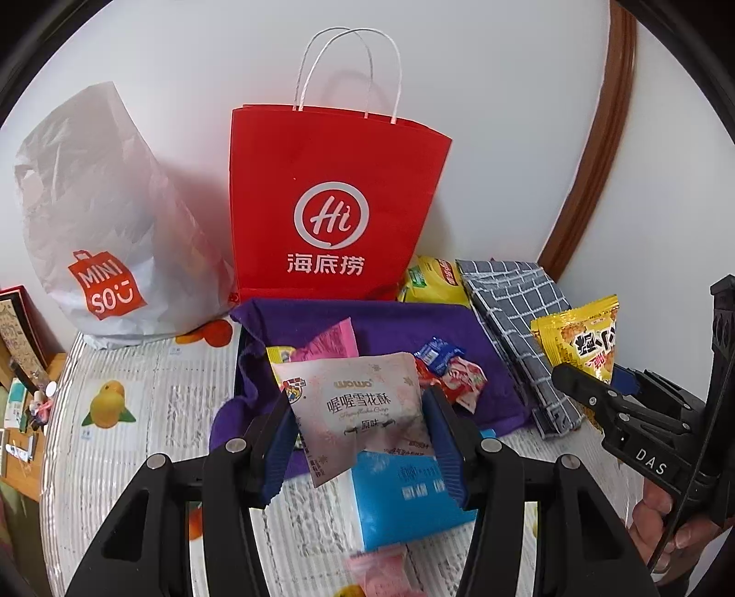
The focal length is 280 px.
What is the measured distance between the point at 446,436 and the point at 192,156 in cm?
42.4

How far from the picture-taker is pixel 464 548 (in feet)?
0.663

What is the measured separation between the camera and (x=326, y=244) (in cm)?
32.4

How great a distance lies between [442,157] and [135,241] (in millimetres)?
327

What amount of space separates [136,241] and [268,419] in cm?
24.2

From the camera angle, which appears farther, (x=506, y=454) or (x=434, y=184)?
(x=434, y=184)

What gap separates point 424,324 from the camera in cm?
41.6

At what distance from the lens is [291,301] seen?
36.1 cm

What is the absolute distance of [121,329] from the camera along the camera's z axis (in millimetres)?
256

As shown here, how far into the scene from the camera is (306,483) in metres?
0.235

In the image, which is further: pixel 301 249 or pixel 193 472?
pixel 301 249

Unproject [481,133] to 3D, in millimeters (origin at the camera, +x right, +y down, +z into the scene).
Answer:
(202, -315, 372)

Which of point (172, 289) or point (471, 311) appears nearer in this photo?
point (172, 289)

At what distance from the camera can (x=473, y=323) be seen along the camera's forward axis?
0.407 m

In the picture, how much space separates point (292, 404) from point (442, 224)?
0.477 meters

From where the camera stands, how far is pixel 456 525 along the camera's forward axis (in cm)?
18.0

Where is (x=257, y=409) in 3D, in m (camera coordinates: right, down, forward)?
(-0.107, 0.092, 0.263)

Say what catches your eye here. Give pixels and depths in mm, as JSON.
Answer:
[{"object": "purple cloth", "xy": [413, 330], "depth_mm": 411}, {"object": "pink nougat packet", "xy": [363, 403], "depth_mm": 97}]
